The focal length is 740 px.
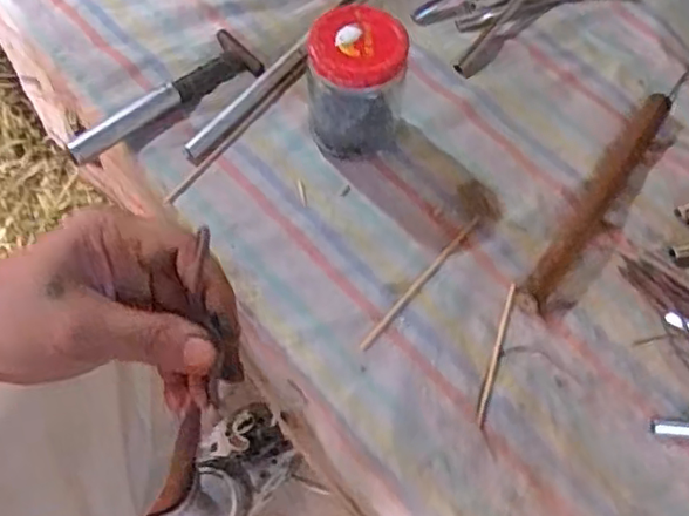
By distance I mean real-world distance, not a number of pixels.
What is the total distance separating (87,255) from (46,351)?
0.148 feet

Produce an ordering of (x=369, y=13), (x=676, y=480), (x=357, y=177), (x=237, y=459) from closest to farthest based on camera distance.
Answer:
(x=676, y=480)
(x=369, y=13)
(x=357, y=177)
(x=237, y=459)

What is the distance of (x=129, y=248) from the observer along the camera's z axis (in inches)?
13.09

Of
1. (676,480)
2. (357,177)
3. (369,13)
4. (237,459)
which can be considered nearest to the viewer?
(676,480)

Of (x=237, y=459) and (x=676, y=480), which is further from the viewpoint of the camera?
(x=237, y=459)

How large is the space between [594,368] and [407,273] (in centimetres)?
13.6

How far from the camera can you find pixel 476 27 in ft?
2.01

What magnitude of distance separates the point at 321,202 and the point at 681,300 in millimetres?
255

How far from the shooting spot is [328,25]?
1.613 feet

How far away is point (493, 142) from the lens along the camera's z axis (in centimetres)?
56.5

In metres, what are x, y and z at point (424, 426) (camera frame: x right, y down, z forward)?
(0.049, 0.103, 0.452)

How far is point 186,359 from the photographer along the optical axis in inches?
13.01

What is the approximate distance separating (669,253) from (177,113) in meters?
0.37

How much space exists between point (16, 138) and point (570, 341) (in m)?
0.82

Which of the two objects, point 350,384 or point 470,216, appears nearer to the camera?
point 350,384

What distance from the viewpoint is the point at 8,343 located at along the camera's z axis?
315 mm

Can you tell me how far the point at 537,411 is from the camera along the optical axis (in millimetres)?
458

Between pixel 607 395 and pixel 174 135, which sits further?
pixel 174 135

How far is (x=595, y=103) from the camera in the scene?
1.904ft

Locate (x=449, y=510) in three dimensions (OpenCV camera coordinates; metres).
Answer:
(0.061, 0.146, 0.426)

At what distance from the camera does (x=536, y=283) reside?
1.659 feet

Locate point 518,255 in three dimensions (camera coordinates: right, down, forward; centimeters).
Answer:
(12.2, -0.2, 51.8)

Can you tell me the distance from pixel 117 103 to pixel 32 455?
10.07 inches
